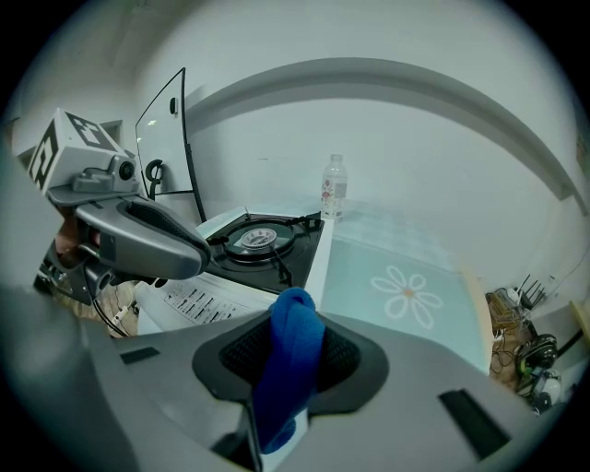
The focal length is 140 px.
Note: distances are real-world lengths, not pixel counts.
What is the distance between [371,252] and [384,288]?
12.4 cm

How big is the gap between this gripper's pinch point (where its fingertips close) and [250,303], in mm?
48

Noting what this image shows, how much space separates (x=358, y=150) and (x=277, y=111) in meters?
0.536

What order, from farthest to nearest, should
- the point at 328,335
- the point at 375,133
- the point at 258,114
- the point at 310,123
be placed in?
the point at 258,114, the point at 310,123, the point at 375,133, the point at 328,335

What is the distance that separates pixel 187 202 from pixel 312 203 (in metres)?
1.433

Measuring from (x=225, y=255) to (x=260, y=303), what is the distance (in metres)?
0.111

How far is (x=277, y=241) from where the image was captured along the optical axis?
9.33 inches

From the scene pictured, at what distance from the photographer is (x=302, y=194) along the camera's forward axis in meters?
0.876

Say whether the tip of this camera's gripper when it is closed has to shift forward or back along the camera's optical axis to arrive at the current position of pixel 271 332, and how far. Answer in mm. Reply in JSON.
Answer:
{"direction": "back", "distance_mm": 23}

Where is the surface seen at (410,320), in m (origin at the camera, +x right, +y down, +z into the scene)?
(0.196, 0.135, 0.176)

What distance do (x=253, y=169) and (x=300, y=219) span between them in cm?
84.9

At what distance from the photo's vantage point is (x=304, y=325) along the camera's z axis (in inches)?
2.80

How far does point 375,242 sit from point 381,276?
144 millimetres

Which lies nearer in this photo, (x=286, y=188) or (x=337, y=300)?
(x=337, y=300)

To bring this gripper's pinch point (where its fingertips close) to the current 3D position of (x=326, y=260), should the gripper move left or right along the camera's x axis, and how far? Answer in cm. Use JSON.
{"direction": "right", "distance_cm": 5.2}

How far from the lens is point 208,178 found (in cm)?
109.3

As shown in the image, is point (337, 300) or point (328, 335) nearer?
point (328, 335)

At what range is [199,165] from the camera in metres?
1.057

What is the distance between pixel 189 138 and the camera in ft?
3.085

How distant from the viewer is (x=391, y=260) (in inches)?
12.26

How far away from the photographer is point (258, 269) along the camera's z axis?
0.582 feet

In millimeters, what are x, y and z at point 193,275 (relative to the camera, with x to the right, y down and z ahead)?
(-74, 25, 87)

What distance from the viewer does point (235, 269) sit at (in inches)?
6.98

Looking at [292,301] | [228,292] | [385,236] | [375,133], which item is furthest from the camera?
[375,133]

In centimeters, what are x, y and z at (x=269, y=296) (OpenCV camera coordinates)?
(-2.7, 5.9, 14.1)

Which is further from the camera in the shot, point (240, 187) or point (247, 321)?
point (240, 187)

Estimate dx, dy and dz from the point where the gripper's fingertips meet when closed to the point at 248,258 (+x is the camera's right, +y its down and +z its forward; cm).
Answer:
(-5.9, -2.8, 8.6)
